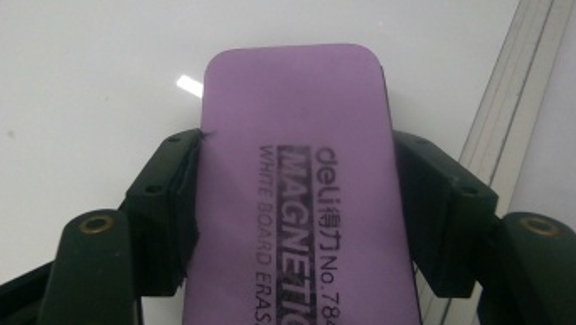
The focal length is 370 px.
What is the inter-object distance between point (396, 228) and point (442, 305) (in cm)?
2.8

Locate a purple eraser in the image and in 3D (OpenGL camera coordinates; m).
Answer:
(302, 197), at (0.003, -0.008, -0.087)

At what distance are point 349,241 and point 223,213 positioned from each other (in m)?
0.030

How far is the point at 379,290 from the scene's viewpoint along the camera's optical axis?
7.9 centimetres

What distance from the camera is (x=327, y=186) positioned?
0.088 meters

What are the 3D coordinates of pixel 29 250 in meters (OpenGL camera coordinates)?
(-0.084, -0.029, -0.114)

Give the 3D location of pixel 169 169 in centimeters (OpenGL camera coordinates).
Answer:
(-2.6, -0.1, -7.7)

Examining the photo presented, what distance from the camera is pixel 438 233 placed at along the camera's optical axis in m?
0.076

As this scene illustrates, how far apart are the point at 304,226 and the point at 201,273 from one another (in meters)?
0.025

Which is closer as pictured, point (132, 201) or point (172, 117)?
point (132, 201)

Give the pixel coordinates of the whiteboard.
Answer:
(522,88)

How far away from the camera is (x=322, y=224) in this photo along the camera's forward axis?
0.275ft

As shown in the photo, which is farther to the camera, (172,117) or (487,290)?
(172,117)

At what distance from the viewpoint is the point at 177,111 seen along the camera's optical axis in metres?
0.132

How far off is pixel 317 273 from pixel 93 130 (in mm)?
99

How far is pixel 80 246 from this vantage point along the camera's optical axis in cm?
5.9

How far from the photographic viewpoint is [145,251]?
0.233 feet

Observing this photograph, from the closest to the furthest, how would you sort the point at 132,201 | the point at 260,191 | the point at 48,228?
1. the point at 132,201
2. the point at 260,191
3. the point at 48,228

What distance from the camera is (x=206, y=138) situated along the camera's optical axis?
0.314 feet
